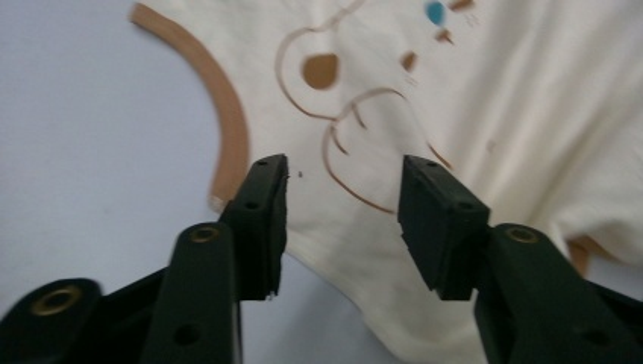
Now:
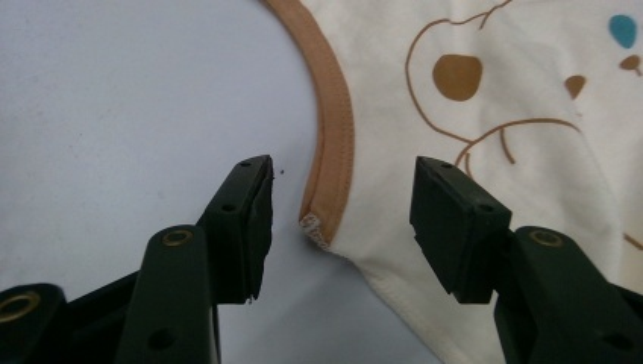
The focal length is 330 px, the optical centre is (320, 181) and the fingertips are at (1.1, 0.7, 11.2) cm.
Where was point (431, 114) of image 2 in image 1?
[303, 104]
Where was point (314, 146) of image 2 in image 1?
[222, 149]
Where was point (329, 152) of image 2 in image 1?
[229, 149]
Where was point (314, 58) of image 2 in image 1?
[210, 79]
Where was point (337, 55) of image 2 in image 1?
[227, 73]
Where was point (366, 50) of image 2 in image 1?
[247, 65]
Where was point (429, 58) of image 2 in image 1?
[296, 61]
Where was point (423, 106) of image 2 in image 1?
[296, 99]
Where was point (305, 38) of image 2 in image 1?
[201, 65]
